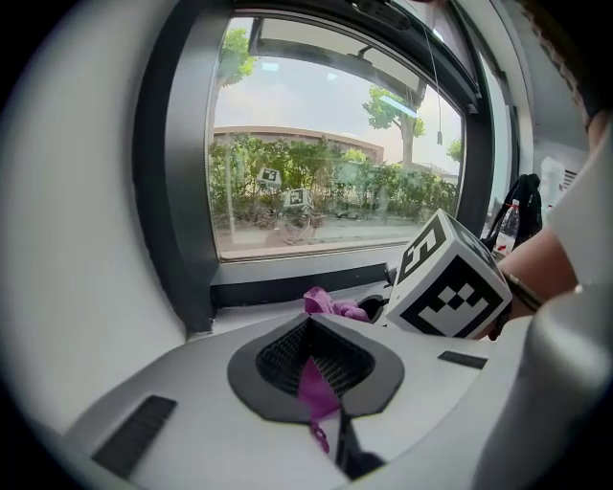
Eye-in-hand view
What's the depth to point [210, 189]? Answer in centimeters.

21.8 cm

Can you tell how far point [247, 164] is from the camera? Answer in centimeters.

23.6 cm

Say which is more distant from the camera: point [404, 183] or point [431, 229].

Point [404, 183]

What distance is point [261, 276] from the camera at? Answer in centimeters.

23.7 cm

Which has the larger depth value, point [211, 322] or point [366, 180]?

Point [366, 180]

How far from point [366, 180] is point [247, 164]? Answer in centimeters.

26.5 cm

